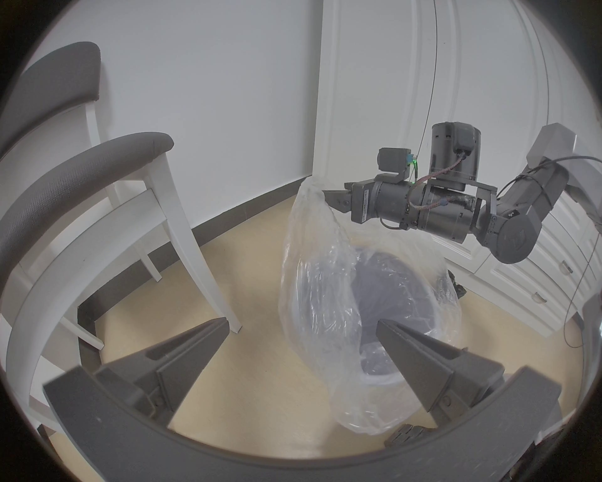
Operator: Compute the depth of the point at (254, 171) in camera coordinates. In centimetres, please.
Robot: It's 69.2cm away.
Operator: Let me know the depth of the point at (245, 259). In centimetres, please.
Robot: It's 58.4cm away.
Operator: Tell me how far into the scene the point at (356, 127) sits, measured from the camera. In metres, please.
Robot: Depth: 0.485m.
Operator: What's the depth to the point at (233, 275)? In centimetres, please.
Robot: 52.4cm or so.
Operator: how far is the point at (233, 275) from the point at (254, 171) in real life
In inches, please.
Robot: Close to 18.4in.
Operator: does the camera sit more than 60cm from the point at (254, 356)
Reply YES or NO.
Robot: NO
